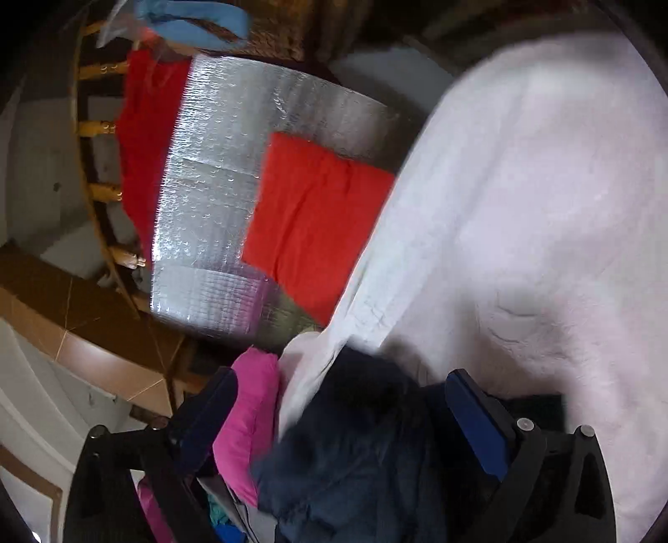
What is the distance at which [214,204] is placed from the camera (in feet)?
2.18

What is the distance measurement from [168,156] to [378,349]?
0.77 m

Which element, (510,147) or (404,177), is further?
(404,177)

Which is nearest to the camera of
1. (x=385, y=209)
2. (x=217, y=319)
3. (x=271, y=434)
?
(x=385, y=209)

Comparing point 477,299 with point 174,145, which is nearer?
point 477,299

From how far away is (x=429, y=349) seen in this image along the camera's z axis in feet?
0.74

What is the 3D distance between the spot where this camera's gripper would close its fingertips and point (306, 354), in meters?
0.42

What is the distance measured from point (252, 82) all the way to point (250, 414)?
2.589ft

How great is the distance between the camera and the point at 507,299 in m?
0.16

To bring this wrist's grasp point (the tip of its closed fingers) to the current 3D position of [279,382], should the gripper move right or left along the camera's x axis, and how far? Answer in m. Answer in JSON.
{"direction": "left", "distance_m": 0.130}

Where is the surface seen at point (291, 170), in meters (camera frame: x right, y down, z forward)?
(-0.112, -0.296, 0.559)

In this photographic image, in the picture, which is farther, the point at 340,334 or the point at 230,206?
the point at 230,206

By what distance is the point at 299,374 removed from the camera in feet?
1.67

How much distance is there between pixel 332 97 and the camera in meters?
0.52

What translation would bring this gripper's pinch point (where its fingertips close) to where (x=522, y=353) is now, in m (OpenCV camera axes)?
(0.120, 0.003, 0.004)

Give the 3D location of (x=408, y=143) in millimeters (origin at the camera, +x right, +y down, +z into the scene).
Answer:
(197, -420, 610)

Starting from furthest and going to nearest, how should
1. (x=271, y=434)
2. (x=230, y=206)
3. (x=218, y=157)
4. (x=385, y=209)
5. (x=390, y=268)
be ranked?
1. (x=230, y=206)
2. (x=218, y=157)
3. (x=271, y=434)
4. (x=385, y=209)
5. (x=390, y=268)

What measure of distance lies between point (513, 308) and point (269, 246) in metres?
0.62

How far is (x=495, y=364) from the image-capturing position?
5.96 inches

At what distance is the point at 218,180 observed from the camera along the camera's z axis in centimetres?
62.9

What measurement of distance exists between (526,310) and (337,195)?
0.45m

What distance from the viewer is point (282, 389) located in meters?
0.52

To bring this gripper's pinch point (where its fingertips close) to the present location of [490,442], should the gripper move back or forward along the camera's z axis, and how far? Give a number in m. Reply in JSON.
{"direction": "back", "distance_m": 0.064}

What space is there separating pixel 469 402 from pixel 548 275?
113 mm

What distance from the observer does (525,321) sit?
0.14 meters

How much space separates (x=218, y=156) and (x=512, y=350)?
0.77 m

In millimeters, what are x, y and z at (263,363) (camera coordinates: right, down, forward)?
(-146, 136, 472)
